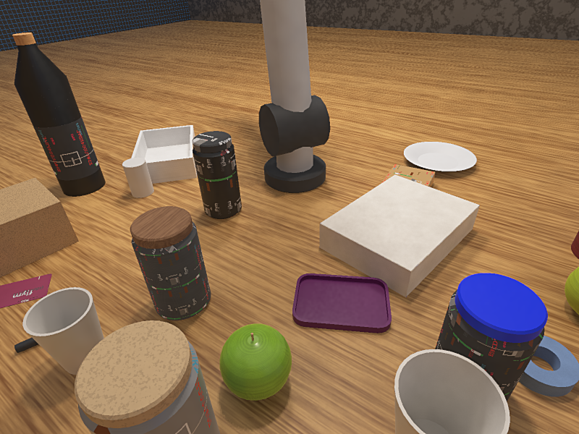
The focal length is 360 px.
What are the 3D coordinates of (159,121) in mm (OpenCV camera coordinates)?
(-415, -306, 1161)

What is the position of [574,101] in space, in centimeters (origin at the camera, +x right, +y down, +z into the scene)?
(91.9, -37.3, 117.3)

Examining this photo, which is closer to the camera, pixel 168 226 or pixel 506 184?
pixel 168 226

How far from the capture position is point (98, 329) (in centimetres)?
43.2

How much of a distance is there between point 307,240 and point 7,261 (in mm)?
485

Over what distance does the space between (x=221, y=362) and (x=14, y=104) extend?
1.500 metres

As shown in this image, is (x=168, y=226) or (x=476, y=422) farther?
(x=168, y=226)

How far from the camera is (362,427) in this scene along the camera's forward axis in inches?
14.72

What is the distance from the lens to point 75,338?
0.398m

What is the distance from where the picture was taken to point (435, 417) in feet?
1.211

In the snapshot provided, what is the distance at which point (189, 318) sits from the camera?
0.499m

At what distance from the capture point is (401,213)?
0.598 m

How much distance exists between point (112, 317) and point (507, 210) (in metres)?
0.697

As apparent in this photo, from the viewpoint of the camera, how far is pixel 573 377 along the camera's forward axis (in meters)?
0.390

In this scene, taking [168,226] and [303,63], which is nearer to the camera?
[168,226]

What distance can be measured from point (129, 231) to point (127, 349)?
1.411 ft

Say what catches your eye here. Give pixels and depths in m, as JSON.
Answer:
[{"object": "bin", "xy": [167, 149], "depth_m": 0.968}, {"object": "jar", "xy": [144, 384], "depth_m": 0.259}, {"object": "bottle", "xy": [56, 119], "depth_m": 0.695}]

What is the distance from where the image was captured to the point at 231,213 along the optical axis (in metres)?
0.688
